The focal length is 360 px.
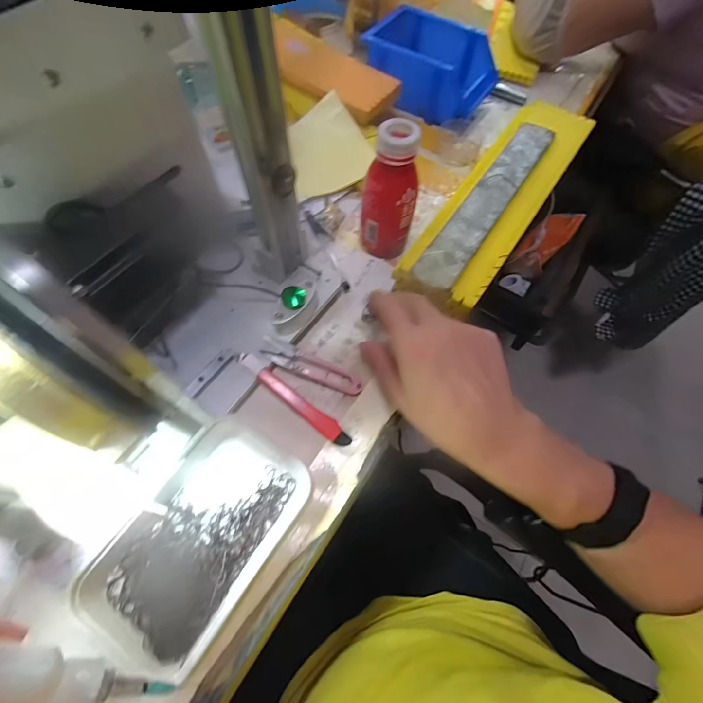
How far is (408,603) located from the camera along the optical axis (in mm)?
395

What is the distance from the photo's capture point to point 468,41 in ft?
1.777

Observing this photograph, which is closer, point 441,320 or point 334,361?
point 441,320

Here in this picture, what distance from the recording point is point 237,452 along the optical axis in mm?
317

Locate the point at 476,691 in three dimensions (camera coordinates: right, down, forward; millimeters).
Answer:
(87, 239, 248)

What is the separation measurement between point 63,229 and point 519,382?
1396 mm

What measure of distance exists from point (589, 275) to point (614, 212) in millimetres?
207

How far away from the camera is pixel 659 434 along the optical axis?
1.146 m

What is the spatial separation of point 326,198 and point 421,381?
29.4 centimetres

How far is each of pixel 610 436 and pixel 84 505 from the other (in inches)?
57.95

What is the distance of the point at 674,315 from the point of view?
0.809 meters

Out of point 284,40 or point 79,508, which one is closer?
point 79,508

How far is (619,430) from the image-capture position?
121.7 cm

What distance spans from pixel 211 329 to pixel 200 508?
0.546 feet

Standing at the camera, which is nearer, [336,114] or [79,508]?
[79,508]

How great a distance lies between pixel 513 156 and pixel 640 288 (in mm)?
607

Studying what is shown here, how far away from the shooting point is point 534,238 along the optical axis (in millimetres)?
732

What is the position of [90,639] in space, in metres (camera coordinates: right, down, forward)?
(-0.179, 0.197, 0.241)

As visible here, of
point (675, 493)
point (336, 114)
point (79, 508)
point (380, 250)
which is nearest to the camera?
point (79, 508)

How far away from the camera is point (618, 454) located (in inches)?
48.26

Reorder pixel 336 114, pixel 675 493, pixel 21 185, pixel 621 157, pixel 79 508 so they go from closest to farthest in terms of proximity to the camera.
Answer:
pixel 21 185 < pixel 79 508 < pixel 336 114 < pixel 621 157 < pixel 675 493

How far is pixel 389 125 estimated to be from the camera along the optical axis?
32.3 centimetres

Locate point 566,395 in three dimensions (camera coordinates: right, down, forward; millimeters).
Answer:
(783, 162, 1299)
